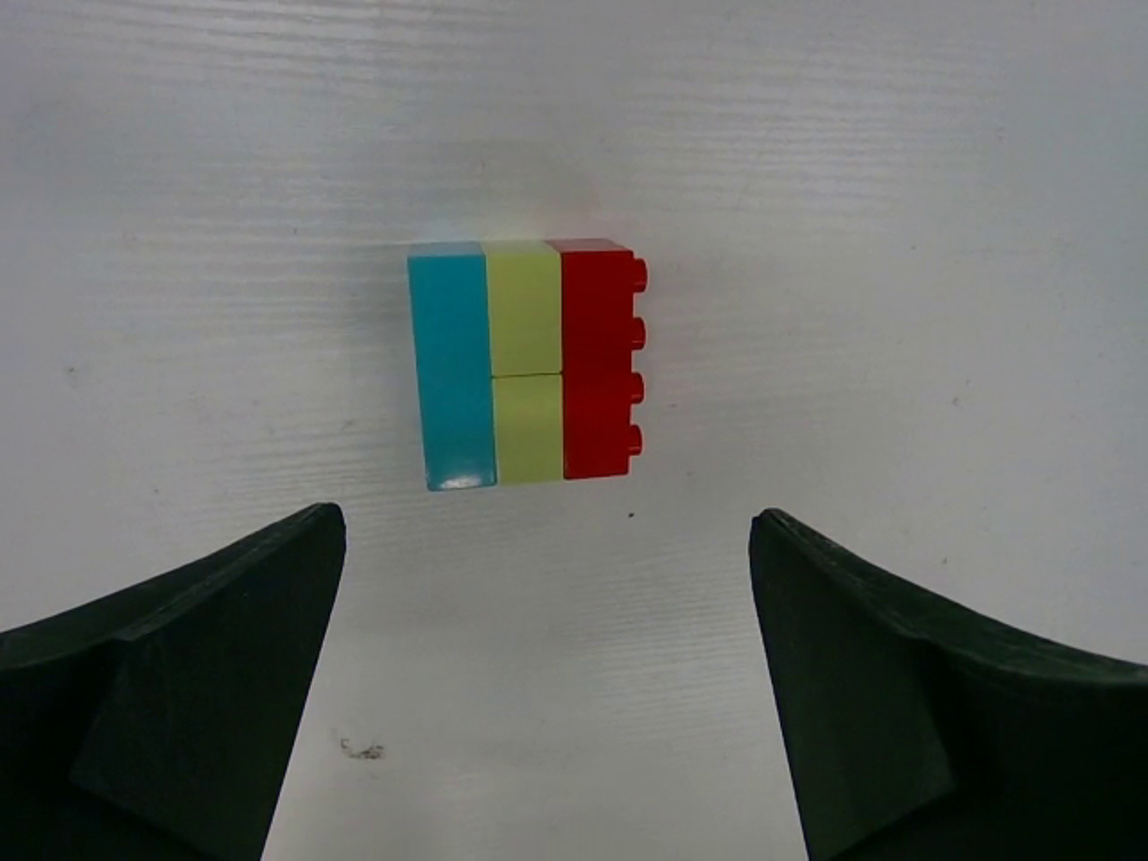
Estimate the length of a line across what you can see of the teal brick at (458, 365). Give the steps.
Real span ~ 1.9 cm
Endpoints: (417, 368), (491, 363)
Span in pixels = sqrt((491 - 417)**2 + (368 - 363)**2) = 74 px
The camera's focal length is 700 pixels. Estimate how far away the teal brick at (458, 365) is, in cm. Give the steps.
Distance = focal length * real span / span in pixels = 700 * 1.9 / 74 = 18.0 cm
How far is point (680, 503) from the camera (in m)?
0.244
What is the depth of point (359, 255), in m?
0.197
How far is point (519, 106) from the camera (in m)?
0.190
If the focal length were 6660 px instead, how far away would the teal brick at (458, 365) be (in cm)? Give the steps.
Distance = focal length * real span / span in pixels = 6660 * 1.9 / 74 = 171.0 cm
